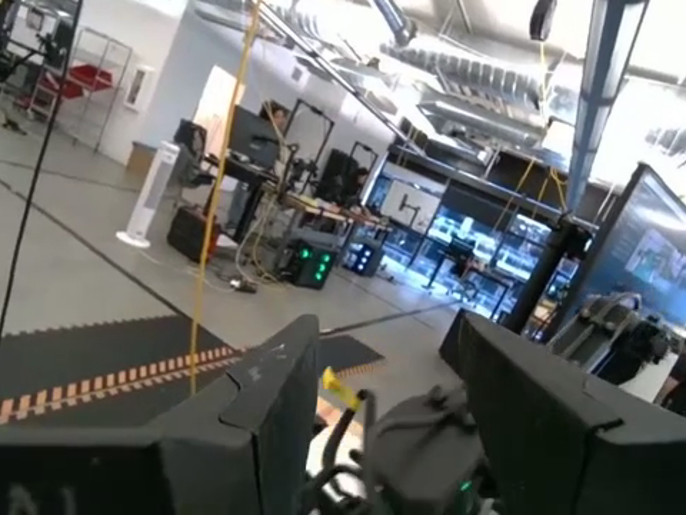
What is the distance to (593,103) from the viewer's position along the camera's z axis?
2.829m

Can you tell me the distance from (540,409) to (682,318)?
1623 mm

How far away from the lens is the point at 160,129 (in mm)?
6172

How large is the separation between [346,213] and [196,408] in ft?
17.253

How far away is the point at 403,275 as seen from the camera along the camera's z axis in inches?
234.10

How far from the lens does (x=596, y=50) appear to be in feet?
7.794

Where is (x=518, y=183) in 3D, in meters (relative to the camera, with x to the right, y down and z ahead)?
(2.110, -0.886, 5.570)

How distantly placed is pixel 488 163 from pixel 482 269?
4.172ft

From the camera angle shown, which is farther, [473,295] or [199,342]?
[473,295]

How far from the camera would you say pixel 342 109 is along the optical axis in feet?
19.035

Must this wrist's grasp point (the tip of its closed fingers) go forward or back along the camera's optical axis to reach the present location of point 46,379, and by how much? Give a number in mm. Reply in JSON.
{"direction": "forward", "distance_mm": 1843}

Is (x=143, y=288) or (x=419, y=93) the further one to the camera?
(x=419, y=93)

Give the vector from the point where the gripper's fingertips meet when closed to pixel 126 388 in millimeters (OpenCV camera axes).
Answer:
(-1013, 586, 2021)

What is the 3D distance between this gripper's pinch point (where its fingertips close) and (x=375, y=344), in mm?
4241

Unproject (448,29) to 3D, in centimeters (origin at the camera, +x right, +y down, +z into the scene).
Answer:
(96.5, -209.3, 424.8)

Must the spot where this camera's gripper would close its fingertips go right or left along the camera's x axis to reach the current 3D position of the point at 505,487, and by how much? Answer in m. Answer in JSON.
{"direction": "right", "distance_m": 0.019}

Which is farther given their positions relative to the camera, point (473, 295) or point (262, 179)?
point (473, 295)

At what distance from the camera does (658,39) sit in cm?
299.7

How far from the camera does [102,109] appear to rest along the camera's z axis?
622.9 centimetres

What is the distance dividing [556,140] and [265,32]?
3619 millimetres

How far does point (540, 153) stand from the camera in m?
4.947

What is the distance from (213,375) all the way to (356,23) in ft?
12.172

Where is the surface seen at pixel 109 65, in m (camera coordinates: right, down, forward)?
(-3.098, -2.550, 6.124)

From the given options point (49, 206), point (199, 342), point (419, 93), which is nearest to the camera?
point (199, 342)

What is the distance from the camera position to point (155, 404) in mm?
2110

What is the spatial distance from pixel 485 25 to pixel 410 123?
1845 mm

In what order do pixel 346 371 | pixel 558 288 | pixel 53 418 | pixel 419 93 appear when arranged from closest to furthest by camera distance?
pixel 558 288
pixel 53 418
pixel 346 371
pixel 419 93
